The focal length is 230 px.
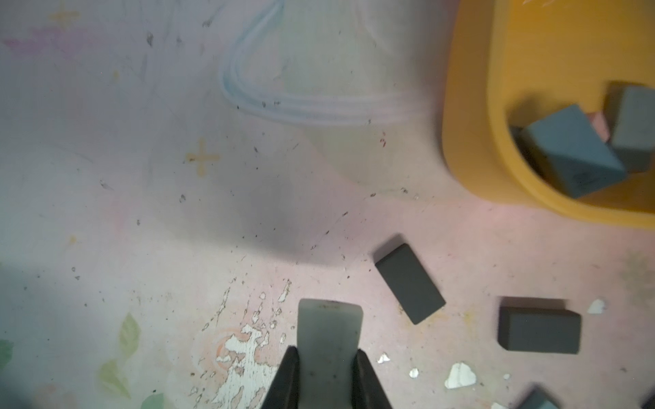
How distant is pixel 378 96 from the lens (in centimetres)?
15.3

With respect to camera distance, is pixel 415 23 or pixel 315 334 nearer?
pixel 315 334

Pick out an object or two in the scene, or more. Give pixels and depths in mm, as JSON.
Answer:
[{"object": "dark eraser", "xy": [409, 283], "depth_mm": 150}, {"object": "grey eraser", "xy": [330, 326], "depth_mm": 84}]

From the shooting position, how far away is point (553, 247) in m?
0.15

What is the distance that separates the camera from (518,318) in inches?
5.77

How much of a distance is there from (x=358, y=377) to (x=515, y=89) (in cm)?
17.8

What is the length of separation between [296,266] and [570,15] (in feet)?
0.73

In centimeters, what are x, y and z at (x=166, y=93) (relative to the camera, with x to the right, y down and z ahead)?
(-10.8, -7.9, 16.0)

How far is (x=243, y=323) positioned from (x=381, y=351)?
0.325 feet

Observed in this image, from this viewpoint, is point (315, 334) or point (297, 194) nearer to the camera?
point (315, 334)

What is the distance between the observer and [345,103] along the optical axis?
0.506 feet

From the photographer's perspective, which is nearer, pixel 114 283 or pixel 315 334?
pixel 315 334

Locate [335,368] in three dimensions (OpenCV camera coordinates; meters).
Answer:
(0.005, 0.053, 0.084)

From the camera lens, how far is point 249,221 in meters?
0.16

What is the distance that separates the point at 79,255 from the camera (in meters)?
0.17

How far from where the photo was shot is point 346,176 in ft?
0.51

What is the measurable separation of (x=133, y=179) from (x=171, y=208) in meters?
0.03

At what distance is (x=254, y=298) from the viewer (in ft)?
0.53
